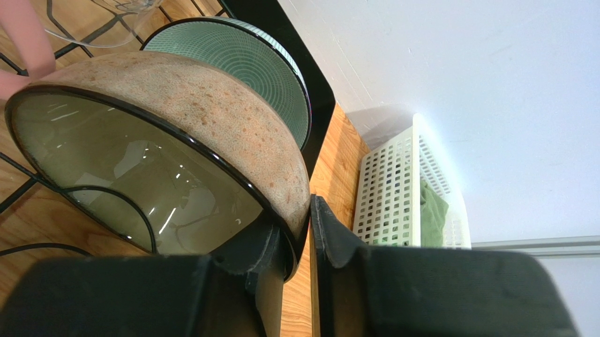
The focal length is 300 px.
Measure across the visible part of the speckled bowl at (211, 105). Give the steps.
Physical size ≈ 12.0 cm
Edge pixels: (23, 152), (300, 152)
Size in the image = 300 − 23 = 277 px
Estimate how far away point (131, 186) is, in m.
0.17
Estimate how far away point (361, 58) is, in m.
0.40
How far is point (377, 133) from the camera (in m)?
0.50
